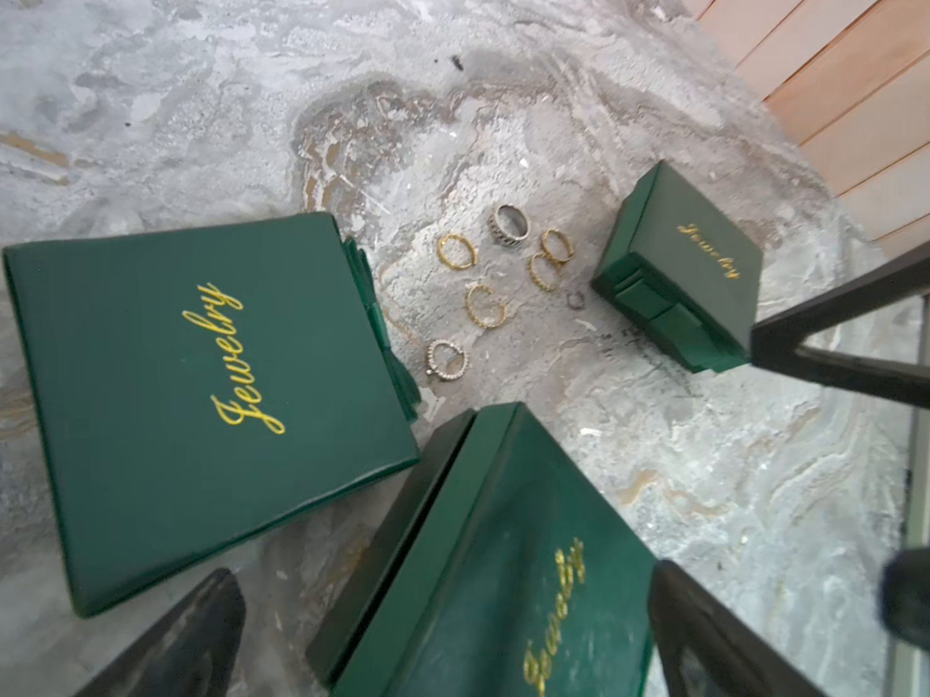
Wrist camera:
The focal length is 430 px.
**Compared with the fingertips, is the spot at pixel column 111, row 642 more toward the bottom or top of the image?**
Bottom.

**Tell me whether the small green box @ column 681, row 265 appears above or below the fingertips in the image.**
Above.

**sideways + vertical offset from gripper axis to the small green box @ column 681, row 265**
119 mm right, 24 mm up.

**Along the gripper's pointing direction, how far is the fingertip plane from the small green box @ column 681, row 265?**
144 mm.

